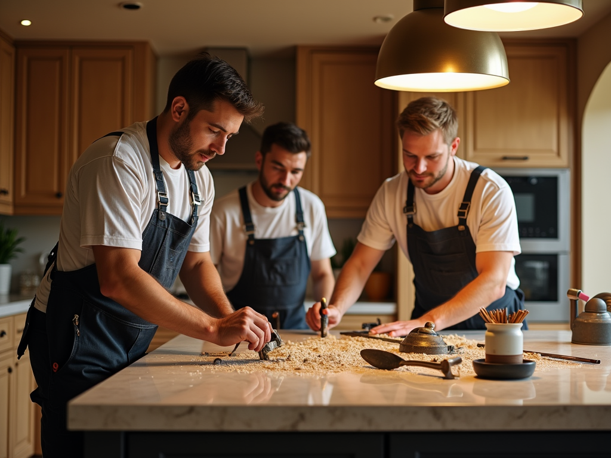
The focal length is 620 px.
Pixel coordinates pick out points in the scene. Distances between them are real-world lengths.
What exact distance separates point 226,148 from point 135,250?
8.56 feet

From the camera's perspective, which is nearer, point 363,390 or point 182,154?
point 363,390

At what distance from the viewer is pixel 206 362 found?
1581mm

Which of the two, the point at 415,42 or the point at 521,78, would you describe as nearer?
the point at 415,42

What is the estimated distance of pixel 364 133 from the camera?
415 centimetres

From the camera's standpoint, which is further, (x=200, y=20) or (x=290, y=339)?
(x=200, y=20)

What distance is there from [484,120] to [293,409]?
321 cm

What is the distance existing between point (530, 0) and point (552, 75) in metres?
2.83

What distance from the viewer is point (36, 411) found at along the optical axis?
12.3 ft

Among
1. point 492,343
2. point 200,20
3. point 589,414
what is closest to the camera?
point 589,414

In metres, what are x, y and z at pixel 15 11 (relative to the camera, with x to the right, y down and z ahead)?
(-1.66, -1.25, 3.57)

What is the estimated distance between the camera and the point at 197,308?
1617mm

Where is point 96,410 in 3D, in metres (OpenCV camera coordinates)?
(-0.37, 0.32, 1.10)

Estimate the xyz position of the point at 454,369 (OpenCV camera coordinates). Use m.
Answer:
(0.35, 0.33, 1.46)

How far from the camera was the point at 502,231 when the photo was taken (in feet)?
7.48

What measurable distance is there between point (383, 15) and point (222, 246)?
1.70 m

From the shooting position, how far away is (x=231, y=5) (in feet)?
11.4

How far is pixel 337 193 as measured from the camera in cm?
414

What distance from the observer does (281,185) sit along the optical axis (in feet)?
9.24

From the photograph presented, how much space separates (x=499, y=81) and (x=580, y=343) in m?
0.87

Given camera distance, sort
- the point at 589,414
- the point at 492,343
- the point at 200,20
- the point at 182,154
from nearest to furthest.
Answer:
1. the point at 589,414
2. the point at 492,343
3. the point at 182,154
4. the point at 200,20

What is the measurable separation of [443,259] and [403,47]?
0.93 metres

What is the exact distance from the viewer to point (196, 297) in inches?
81.4
